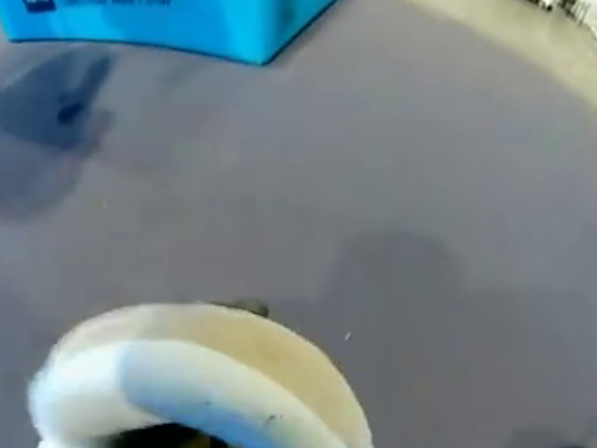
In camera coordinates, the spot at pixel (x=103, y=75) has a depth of 26 centimeters.
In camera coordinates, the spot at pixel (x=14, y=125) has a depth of 23 centimeters.
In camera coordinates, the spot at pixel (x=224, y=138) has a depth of 23 centimeters.
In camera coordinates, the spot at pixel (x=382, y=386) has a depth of 15 centimeters.
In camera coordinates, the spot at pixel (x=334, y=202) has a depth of 21 centimeters.
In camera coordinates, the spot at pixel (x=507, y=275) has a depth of 20 centimeters.
